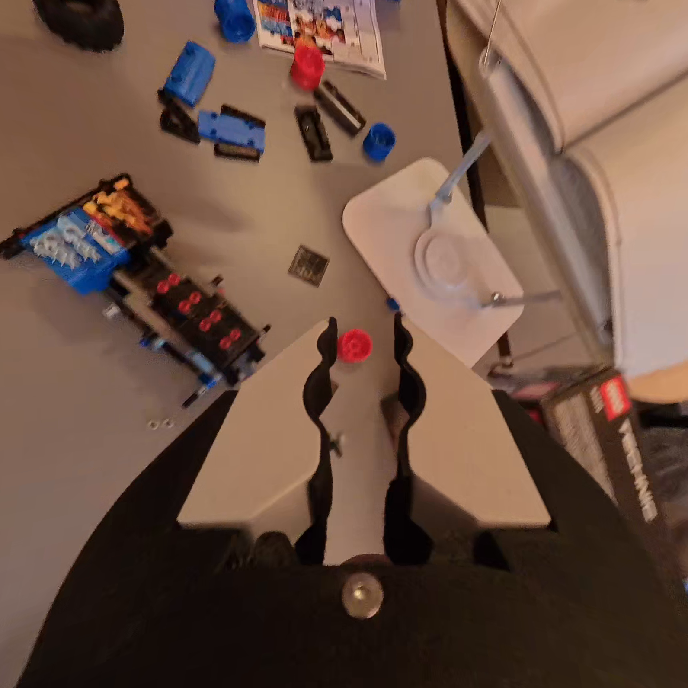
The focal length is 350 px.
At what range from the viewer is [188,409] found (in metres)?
0.29

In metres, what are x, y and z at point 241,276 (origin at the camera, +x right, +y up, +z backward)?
(-0.090, 0.060, -0.322)

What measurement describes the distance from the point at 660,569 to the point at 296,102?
1.564 ft

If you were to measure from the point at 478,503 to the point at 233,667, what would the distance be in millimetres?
45

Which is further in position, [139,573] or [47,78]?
[47,78]

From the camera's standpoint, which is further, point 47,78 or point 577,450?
point 47,78

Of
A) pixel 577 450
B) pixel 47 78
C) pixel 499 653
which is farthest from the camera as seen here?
pixel 47 78

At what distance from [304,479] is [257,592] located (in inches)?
0.87

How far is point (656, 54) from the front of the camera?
0.594ft

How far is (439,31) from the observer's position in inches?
18.15

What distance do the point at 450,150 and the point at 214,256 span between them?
322 millimetres

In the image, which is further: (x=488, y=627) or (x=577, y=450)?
(x=577, y=450)

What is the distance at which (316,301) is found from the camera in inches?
13.52

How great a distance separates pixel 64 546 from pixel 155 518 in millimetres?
266

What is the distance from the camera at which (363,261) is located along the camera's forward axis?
0.37m

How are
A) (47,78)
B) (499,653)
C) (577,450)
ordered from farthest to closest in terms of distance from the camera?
(47,78), (577,450), (499,653)

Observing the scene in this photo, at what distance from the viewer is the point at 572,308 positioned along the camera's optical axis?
0.809 ft

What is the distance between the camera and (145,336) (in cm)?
26.4

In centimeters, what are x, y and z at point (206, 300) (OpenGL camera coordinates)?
(-8.5, 2.7, -22.4)

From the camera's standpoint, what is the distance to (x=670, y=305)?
20.4 cm

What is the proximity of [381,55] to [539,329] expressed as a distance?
38.6cm

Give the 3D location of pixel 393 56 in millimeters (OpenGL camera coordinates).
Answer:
(62, 344, -426)

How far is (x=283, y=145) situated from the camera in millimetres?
356
